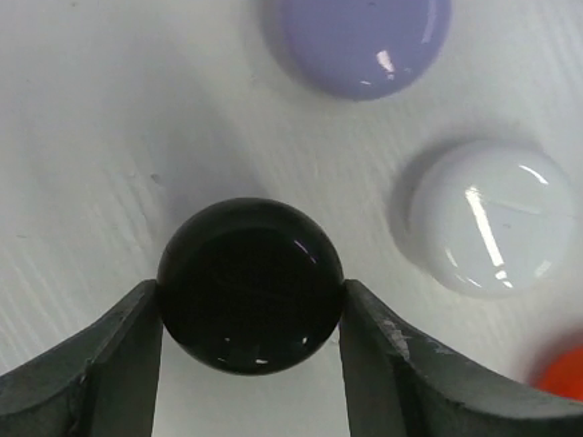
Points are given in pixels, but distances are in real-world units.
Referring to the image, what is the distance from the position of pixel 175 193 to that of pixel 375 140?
0.066 meters

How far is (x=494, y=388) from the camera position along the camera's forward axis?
78 mm

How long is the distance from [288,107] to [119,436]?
107mm

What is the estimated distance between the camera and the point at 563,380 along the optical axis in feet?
0.568

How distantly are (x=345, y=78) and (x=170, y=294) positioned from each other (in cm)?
7.6

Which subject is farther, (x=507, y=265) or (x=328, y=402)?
(x=328, y=402)

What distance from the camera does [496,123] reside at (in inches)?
6.69

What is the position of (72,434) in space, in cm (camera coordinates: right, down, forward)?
(-3.1, 3.1, 7.1)

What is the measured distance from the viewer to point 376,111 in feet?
0.546

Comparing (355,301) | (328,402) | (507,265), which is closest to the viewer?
(355,301)

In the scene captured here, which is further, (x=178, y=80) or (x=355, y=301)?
(x=178, y=80)

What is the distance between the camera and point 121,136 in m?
0.162

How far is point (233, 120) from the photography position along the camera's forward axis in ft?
0.537

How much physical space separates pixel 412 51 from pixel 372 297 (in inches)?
2.73

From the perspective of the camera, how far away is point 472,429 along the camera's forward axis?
61mm

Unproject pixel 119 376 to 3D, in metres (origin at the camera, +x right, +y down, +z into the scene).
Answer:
(-0.032, 0.029, 0.095)

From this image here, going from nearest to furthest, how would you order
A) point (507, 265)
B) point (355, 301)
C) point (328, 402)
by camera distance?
point (355, 301) → point (507, 265) → point (328, 402)

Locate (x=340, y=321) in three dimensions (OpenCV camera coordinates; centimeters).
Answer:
(1.3, 2.9, 14.7)

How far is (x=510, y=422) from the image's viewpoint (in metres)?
0.053

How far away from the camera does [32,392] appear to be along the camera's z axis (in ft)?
0.237

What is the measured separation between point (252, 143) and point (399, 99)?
4.8cm

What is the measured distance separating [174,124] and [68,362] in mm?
94
